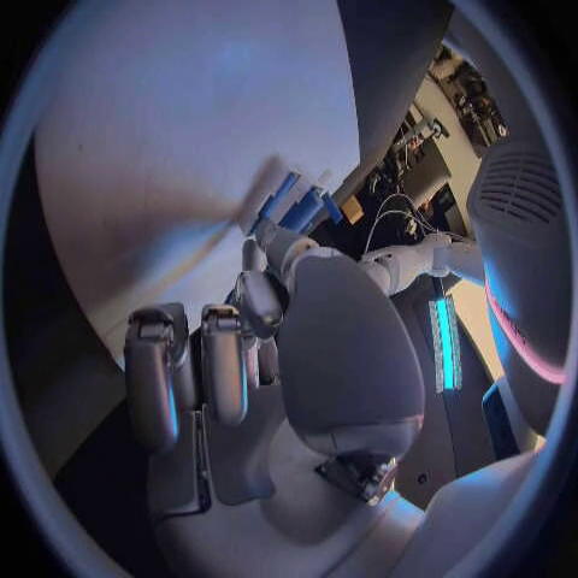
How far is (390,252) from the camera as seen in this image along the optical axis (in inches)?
15.56

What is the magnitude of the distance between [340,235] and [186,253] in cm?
290.6

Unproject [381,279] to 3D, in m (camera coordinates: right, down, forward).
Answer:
(0.240, -0.017, 0.363)

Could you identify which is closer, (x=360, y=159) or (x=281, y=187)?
(x=281, y=187)

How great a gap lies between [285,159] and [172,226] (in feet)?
0.270

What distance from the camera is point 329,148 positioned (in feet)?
0.428

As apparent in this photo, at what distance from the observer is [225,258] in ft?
0.530

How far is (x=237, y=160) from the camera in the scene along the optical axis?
7.2cm

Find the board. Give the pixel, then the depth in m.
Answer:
(157, 158), 0.038 m

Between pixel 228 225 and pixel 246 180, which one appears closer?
pixel 246 180

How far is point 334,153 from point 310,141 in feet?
0.208

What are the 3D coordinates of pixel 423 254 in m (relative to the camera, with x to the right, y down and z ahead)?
(0.440, -0.086, 0.400)

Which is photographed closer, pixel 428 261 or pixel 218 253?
pixel 218 253

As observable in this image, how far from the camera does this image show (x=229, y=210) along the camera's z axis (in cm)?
10.2

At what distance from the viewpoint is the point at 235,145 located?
6.2 centimetres

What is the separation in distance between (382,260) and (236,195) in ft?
1.364

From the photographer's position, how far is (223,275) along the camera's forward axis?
0.642ft

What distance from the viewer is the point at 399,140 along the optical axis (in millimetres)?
902
